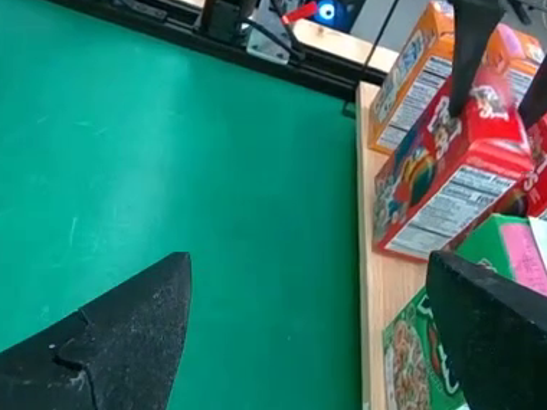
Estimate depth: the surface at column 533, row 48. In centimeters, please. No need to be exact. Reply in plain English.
From the viewpoint of this photo, the surface at column 533, row 48 is 38 centimeters away.
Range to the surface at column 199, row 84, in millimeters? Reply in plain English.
The camera sees the surface at column 199, row 84 at a depth of 495 millimeters.
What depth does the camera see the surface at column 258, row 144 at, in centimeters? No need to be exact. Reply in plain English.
Relative to the camera, the surface at column 258, row 144 sits at a depth of 46 centimeters.
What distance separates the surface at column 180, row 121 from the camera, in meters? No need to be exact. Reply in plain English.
From where the picture was taken, the surface at column 180, row 121 is about 0.45 meters away.
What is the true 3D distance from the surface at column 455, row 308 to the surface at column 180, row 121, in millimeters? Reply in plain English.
The real-world distance between the surface at column 455, row 308 and the surface at column 180, row 121 is approximately 389 millimeters.
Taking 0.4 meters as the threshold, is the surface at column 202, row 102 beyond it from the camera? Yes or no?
yes
